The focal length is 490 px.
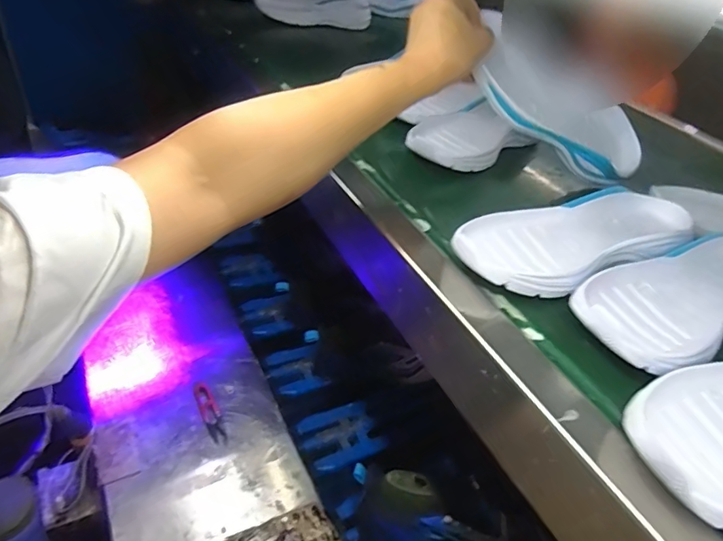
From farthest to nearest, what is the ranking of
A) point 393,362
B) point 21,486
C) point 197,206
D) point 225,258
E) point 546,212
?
point 225,258
point 393,362
point 21,486
point 546,212
point 197,206

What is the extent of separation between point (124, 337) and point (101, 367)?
0.07m

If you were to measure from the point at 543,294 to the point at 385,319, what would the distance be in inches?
17.84

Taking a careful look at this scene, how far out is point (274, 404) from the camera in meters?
0.74

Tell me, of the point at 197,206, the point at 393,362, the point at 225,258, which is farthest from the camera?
the point at 225,258

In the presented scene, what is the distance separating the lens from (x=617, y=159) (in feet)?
1.89

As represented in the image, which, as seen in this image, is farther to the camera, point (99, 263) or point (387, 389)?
point (387, 389)

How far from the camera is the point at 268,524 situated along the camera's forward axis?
1.946 feet

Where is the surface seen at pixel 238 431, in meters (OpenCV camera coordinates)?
(-0.171, 0.224, 0.694)

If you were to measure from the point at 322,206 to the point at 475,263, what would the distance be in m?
0.70

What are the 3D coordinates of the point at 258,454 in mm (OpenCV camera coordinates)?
(-138, 248, 669)

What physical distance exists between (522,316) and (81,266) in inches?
12.23

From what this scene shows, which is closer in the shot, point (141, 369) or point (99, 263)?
point (99, 263)

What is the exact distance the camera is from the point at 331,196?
105.2 cm

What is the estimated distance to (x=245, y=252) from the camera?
1041 mm

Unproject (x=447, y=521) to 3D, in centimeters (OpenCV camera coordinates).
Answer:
(10.2, 29.6, 58.5)

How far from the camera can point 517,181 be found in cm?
69.3

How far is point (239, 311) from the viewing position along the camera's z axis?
910mm

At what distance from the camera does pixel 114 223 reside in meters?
0.29

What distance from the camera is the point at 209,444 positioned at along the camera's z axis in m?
0.68

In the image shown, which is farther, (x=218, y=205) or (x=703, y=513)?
(x=218, y=205)

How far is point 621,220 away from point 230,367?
583mm

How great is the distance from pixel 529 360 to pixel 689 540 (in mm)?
156
